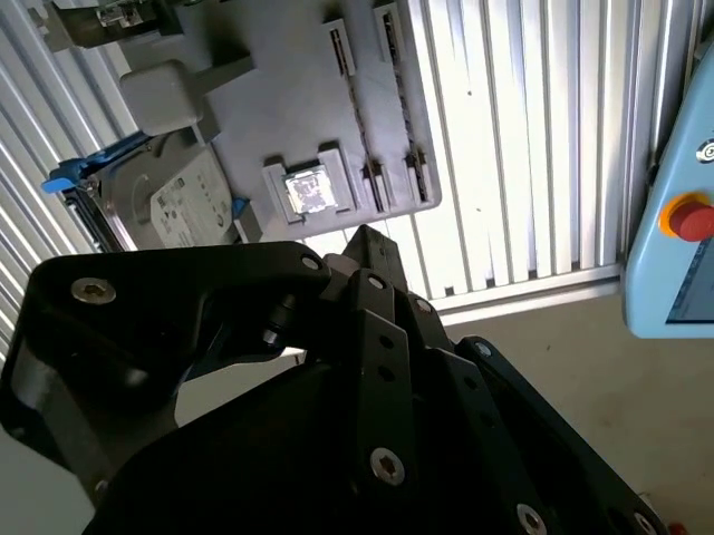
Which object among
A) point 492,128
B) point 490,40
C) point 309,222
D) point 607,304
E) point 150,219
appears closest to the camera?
point 150,219

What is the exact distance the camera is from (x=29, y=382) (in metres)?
0.076

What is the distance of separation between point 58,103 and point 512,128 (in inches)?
14.18

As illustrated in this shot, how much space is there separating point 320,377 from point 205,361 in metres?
0.029

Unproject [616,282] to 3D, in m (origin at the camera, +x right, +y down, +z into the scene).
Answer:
(0.250, 0.015, 0.420)

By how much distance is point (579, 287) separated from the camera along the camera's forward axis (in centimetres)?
42.4

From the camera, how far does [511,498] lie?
66 millimetres

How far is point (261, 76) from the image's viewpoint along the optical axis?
325 millimetres

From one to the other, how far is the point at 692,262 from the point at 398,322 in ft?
1.187

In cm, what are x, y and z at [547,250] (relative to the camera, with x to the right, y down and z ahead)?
(17.6, -1.5, 40.4)

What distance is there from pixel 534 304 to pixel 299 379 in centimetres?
39.5

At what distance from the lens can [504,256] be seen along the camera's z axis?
40.9cm

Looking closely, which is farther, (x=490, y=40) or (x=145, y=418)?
(x=490, y=40)

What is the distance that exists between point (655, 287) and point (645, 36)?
0.645 ft

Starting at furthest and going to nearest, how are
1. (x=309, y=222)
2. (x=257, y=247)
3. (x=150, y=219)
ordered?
(x=309, y=222), (x=150, y=219), (x=257, y=247)

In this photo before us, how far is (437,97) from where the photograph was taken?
33.6 cm

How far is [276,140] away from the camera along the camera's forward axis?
350mm

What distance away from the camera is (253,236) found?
371mm

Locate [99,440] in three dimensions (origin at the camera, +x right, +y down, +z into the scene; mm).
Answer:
(-40, 27, 68)

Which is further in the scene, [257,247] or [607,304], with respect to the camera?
[607,304]

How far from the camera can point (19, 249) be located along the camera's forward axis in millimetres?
416

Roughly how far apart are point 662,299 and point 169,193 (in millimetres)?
402

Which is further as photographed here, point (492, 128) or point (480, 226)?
point (480, 226)
